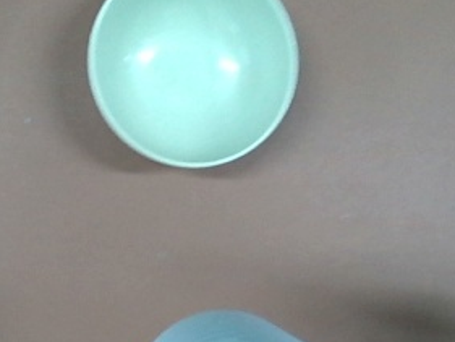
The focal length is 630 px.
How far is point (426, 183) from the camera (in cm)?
48.4
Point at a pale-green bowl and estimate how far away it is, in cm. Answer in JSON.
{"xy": [191, 41], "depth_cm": 44.4}
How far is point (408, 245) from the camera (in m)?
0.487
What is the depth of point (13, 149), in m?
0.450
